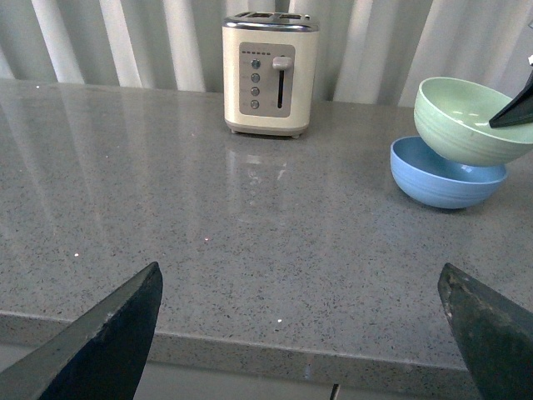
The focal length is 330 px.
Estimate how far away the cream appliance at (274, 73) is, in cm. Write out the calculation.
Real span: about 14.2 cm
Edges: (223, 70), (313, 76)
Span in pixels = sqrt((313 - 223)^2 + (76 - 70)^2) = 90 px
Distance from the camera = focal length * real span / span in pixels = 330 * 14.2 / 90 = 52.1 cm
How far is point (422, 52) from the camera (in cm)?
71.5
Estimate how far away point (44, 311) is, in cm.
26.1
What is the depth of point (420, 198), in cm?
39.1
